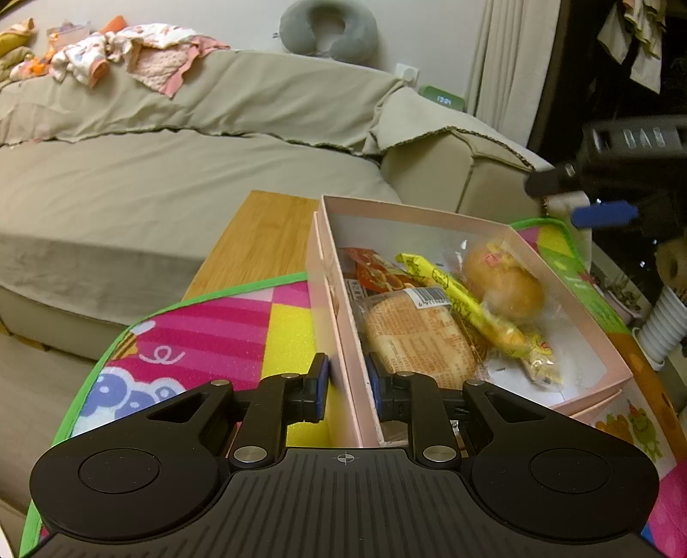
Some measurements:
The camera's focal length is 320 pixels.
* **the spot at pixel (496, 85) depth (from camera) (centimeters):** 70.0
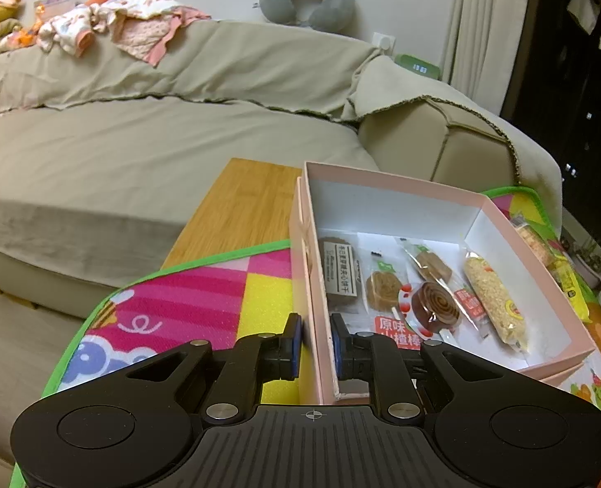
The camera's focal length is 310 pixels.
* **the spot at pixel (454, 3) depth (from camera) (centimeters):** 71.9
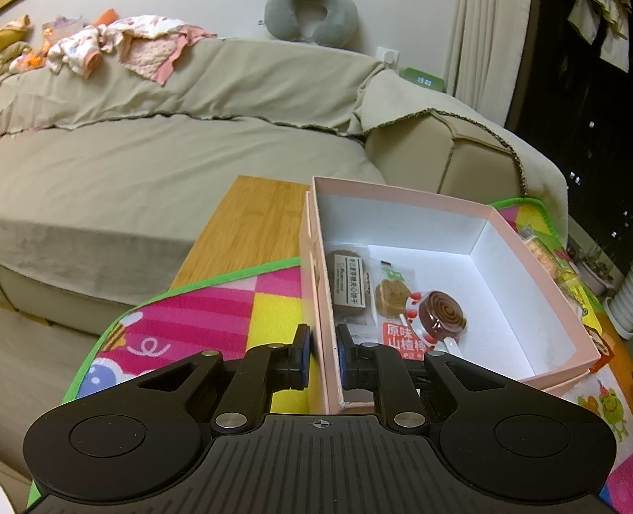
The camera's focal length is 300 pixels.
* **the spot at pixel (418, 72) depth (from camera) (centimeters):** 82.9
